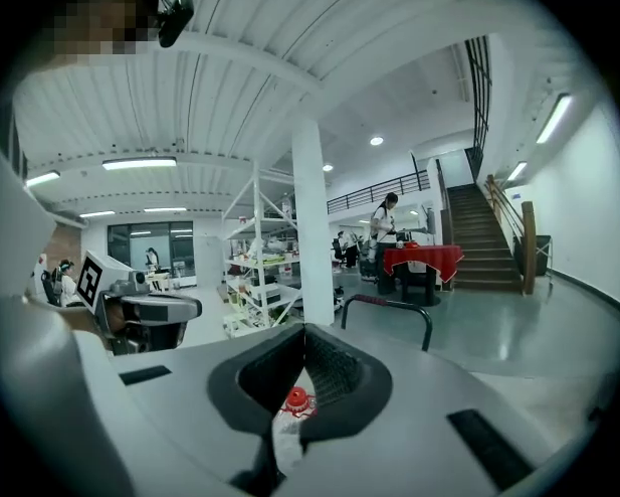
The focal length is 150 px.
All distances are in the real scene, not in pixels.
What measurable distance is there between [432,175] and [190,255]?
291.21 inches

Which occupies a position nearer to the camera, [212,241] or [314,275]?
[314,275]

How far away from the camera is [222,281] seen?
524.2cm

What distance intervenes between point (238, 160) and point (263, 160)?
60.1cm

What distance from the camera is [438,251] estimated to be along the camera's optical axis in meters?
1.39

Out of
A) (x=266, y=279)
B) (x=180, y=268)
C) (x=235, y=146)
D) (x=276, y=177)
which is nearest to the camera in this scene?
(x=276, y=177)

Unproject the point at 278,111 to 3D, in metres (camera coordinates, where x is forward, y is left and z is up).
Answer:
(1.527, 0.386, 1.753)

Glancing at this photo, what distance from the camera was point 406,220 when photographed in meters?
6.67

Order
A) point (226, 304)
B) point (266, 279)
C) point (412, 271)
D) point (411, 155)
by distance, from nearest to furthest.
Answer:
point (266, 279) → point (412, 271) → point (226, 304) → point (411, 155)

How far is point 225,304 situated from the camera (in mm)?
3093

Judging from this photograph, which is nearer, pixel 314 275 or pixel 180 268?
pixel 314 275

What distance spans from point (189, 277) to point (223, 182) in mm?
3786

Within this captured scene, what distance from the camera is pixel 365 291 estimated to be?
2646 mm

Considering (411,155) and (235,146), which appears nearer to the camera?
(235,146)

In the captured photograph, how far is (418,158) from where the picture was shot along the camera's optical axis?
20.033 feet

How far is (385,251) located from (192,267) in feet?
20.36

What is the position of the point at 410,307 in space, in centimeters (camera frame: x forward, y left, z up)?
(62.5, -48.2, -28.0)

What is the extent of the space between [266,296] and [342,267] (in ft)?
15.87

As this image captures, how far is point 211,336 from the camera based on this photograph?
1744 mm

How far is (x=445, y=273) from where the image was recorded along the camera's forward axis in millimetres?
1326

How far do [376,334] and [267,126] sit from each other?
289.5 cm

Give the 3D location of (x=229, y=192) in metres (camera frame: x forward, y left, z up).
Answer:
(3.899, 2.297, 1.609)

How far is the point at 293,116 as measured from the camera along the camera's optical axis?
1539mm
